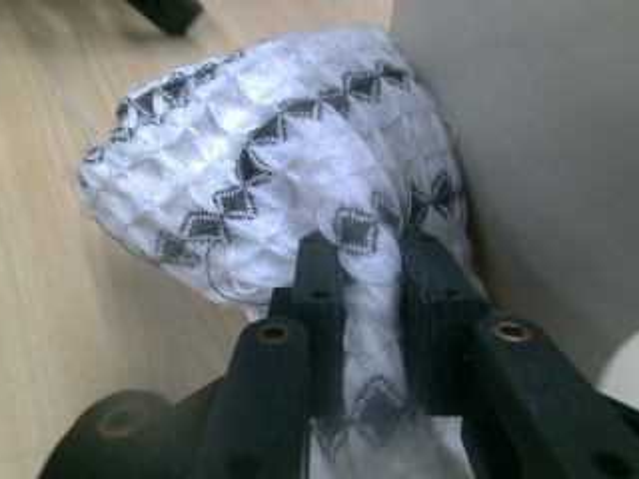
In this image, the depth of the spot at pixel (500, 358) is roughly 6cm.
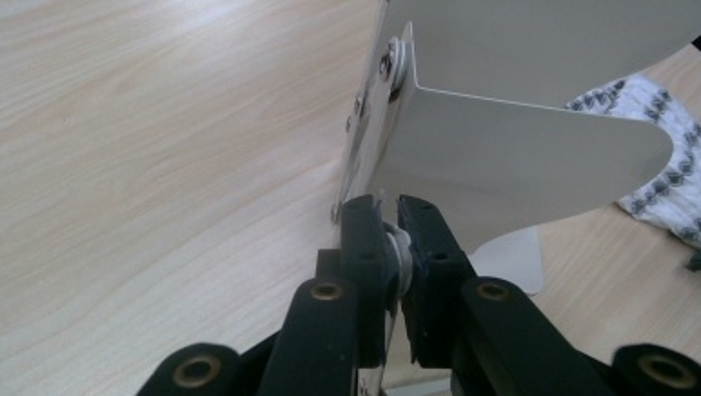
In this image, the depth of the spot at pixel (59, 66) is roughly 26cm.
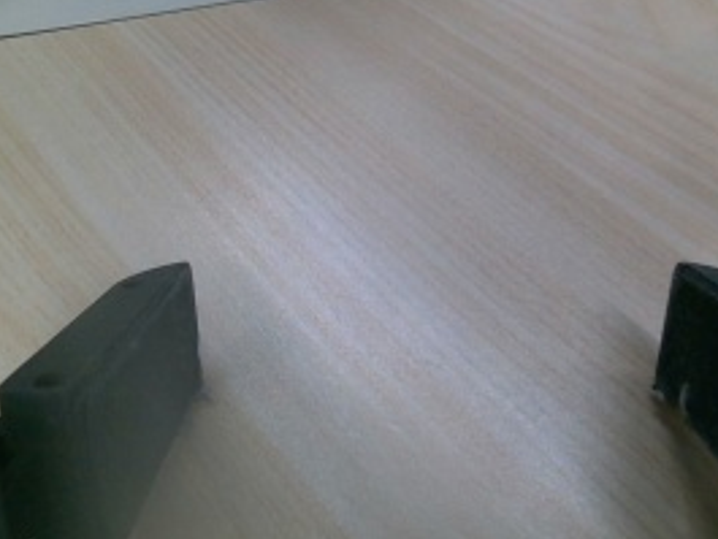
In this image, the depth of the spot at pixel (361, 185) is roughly 12cm.
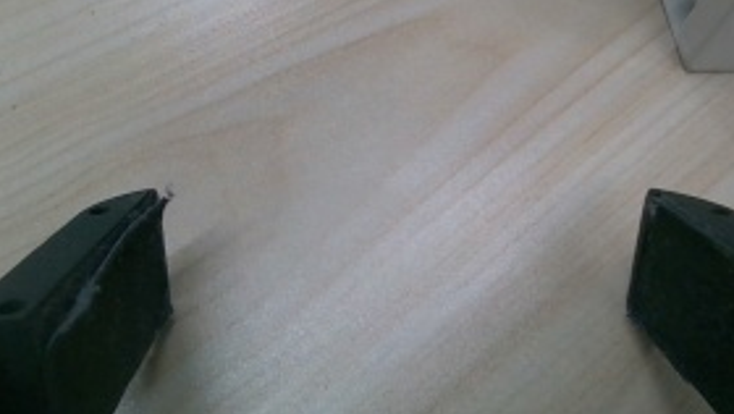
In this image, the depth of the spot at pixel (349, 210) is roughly 12cm.
